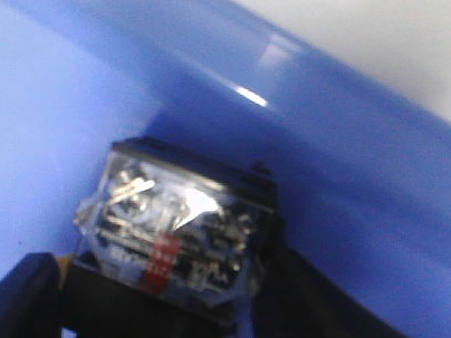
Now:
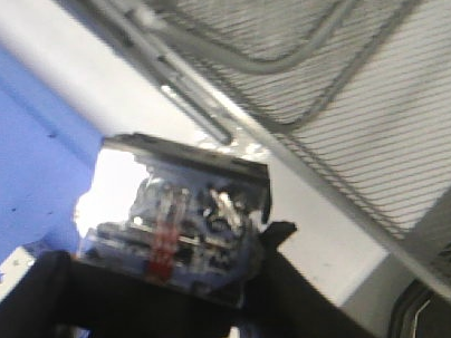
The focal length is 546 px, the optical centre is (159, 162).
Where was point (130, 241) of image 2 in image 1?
moved
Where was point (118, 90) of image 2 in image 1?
out of view
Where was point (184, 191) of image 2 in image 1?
moved
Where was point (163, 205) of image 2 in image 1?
moved
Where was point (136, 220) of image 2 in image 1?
moved
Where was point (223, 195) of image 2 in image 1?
moved
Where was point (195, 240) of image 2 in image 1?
moved
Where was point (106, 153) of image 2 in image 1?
moved
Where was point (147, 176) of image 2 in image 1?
moved
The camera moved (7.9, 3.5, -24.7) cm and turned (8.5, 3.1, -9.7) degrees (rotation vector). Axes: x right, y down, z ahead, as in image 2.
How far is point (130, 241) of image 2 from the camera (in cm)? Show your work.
Same point in image 1: it moved, so can't triangulate
Depth ≈ 10.6 cm
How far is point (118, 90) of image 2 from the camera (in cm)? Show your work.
Same point in image 1: out of view, so can't triangulate
Depth ≈ 37.1 cm
